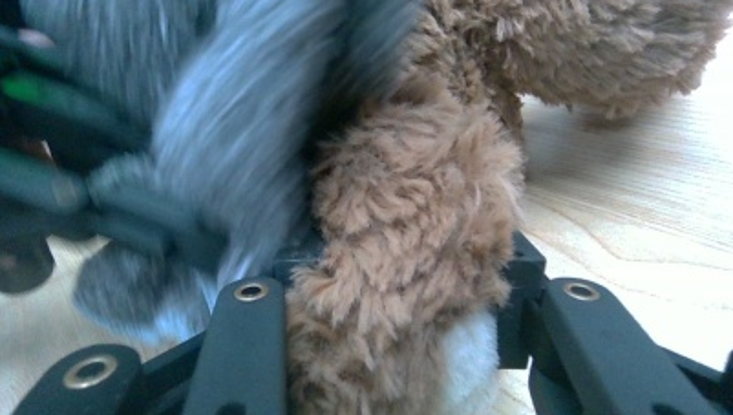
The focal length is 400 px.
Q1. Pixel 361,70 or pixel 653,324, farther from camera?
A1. pixel 653,324

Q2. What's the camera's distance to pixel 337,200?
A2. 0.076m

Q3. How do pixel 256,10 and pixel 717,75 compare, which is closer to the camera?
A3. pixel 256,10

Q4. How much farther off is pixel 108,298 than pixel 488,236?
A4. 0.055m

